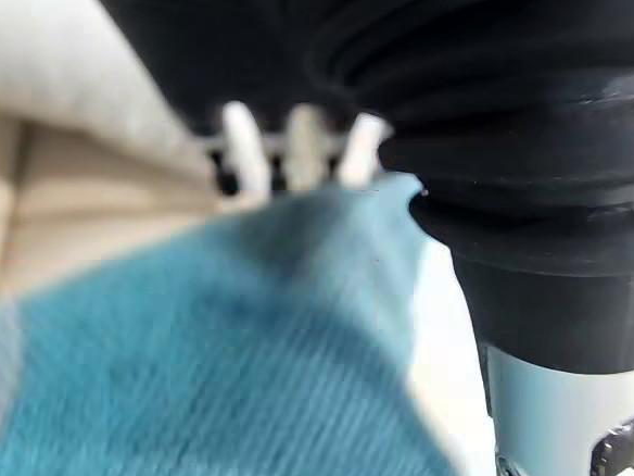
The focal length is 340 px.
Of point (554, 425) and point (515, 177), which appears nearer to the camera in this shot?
point (515, 177)

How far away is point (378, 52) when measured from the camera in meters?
0.065

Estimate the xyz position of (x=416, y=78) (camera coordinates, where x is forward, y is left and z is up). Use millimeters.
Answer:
(63, -18, 28)

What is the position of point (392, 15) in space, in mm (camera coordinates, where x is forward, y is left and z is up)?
(59, -12, 37)

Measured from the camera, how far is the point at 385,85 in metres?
0.067

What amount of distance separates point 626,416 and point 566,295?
0.035m

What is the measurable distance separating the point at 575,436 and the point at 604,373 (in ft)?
0.070

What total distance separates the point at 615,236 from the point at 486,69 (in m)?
0.034

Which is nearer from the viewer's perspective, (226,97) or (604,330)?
(604,330)

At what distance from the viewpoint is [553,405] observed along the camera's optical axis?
78 millimetres

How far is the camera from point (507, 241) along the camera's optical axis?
62 mm

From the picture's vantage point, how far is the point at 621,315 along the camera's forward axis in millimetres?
65

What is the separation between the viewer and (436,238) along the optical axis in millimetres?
76

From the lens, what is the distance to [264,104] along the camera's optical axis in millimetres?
97

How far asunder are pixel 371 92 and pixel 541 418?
86mm

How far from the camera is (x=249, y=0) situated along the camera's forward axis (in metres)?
0.075

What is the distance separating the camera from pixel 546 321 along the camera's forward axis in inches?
2.81

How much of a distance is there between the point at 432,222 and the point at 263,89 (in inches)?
2.23

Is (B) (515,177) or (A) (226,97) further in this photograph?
(A) (226,97)

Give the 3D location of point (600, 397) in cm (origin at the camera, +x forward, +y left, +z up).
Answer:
(7.3, -6.3, -3.5)
